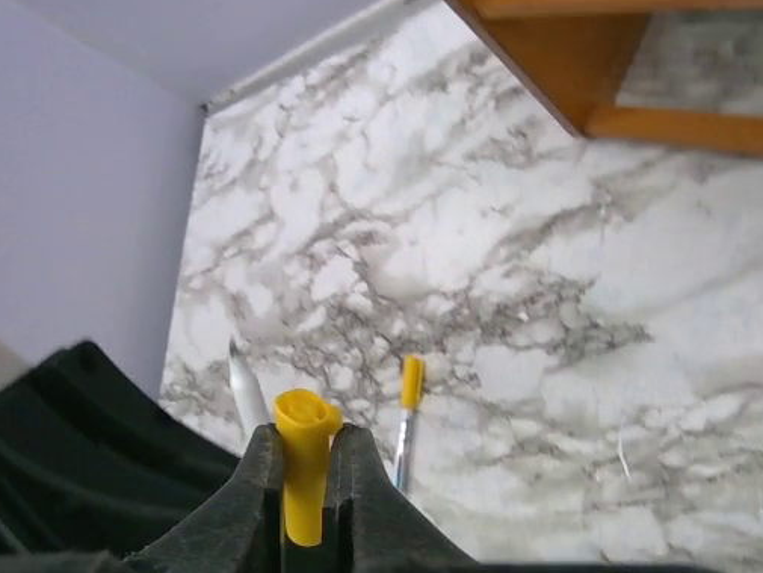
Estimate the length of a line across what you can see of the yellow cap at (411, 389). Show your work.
Physical size ≈ 4.1 cm
Opposite edges: (410, 409), (414, 356)
Size in pixels = √((414 - 410)² + (409 - 356)²) = 53 px
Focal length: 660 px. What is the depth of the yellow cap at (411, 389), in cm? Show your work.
Distance = focal length × physical size / size in pixels = 660 × 4.1 / 53 = 51.1 cm
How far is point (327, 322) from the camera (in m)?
0.59
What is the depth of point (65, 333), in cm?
73.2
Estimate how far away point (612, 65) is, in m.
0.43
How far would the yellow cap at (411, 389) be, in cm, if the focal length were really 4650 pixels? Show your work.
Distance = focal length × physical size / size in pixels = 4650 × 4.1 / 53 = 359.7 cm
